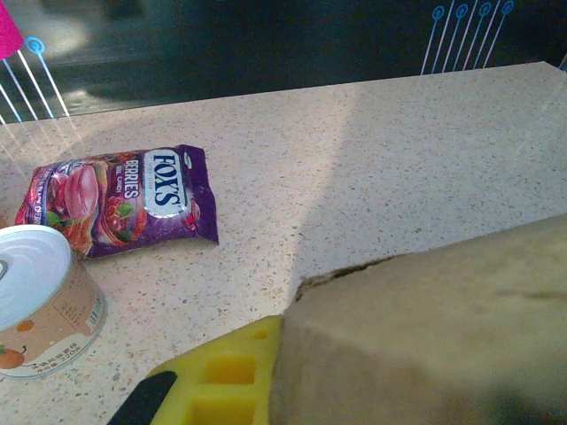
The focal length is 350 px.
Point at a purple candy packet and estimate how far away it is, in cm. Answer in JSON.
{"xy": [112, 203], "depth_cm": 27.9}
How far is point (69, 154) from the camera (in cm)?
37.8
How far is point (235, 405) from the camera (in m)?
0.058
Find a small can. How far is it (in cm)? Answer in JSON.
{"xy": [51, 301], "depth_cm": 18.9}
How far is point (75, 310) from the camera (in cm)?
20.8
